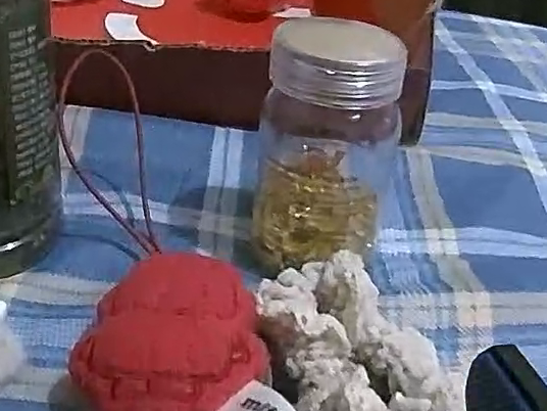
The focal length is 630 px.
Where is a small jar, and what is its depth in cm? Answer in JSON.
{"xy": [332, 121], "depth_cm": 17.6}
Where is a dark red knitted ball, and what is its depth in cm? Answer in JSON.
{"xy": [173, 341], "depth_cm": 13.7}
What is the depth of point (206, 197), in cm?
24.4
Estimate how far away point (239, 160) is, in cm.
26.4
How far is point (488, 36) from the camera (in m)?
0.449
